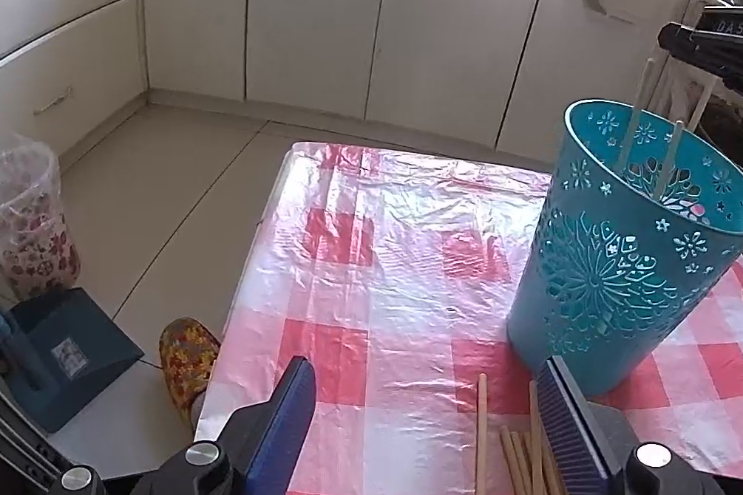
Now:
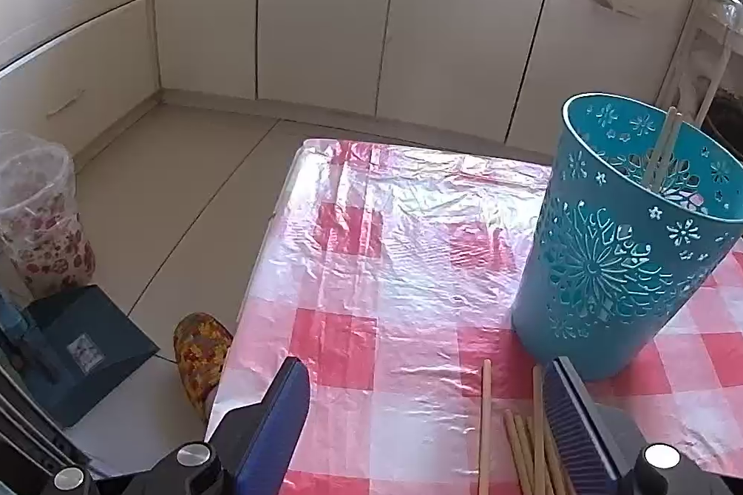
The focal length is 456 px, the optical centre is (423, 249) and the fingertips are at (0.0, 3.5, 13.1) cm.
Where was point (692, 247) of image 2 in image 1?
[698, 260]
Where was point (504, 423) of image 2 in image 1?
[501, 440]
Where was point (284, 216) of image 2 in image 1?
[272, 222]
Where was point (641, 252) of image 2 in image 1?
[646, 265]
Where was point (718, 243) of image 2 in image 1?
[724, 256]
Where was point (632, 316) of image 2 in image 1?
[634, 330]
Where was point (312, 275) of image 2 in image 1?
[301, 285]
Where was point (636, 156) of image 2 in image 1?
[637, 165]
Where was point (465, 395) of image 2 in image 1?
[459, 410]
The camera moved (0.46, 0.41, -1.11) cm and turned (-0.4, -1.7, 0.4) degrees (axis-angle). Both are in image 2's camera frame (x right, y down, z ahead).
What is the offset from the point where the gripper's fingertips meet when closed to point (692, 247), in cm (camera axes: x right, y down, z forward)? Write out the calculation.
Match in image 1: (698, 260)
Lens distortion: too large to triangulate
Depth by eye ≈ 19.1 cm
Right of the camera ≈ 12.9 cm
Down from the camera ≈ -0.1 cm
Offset = (right, down, depth) - fingertips = (12.9, -0.1, 19.1) - (0.0, 3.5, 13.1) = (12.9, -3.6, 6.0) cm
Between the fingers? no
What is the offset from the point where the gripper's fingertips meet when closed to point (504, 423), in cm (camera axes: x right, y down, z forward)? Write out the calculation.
Match in image 1: (501, 440)
Lens distortion: too large to triangulate
Depth by eye ≈ 25.8 cm
Right of the camera ≈ 4.9 cm
Down from the camera ≈ 10.5 cm
Offset = (right, down, depth) - fingertips = (4.9, 10.5, 25.8) - (0.0, 3.5, 13.1) = (4.9, 7.0, 12.7) cm
Between the fingers? no
